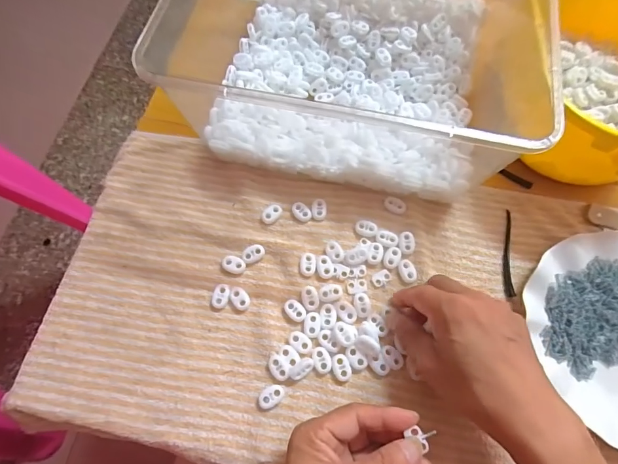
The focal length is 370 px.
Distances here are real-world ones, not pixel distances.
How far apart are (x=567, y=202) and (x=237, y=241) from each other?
344mm

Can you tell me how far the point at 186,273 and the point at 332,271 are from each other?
0.140 m

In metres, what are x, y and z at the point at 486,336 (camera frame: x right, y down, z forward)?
(0.121, 0.072, 0.250)

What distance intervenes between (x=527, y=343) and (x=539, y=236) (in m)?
0.141

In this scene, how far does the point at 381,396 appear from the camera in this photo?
12.32 inches

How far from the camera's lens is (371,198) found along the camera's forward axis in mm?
379

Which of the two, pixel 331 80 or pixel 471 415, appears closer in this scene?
pixel 471 415

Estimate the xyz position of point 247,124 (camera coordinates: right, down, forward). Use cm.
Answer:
(-6.1, -10.6, 36.9)

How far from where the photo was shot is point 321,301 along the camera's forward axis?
0.341 m

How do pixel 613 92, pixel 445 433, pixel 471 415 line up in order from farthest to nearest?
pixel 613 92, pixel 445 433, pixel 471 415

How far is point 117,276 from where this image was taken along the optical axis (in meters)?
0.357

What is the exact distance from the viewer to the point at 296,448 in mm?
254

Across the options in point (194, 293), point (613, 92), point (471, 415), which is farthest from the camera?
point (613, 92)

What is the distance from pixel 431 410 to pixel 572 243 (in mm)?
204

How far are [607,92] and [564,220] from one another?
15.1 cm

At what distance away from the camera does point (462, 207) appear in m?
0.378

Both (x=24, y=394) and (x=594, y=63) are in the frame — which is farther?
(x=594, y=63)

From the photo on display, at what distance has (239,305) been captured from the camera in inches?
13.37

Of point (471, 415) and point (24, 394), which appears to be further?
point (24, 394)

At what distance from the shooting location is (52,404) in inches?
12.32

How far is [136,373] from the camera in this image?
0.322 meters

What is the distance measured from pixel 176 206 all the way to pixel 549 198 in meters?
0.389

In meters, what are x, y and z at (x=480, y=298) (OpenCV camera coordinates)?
(0.127, 0.049, 0.271)
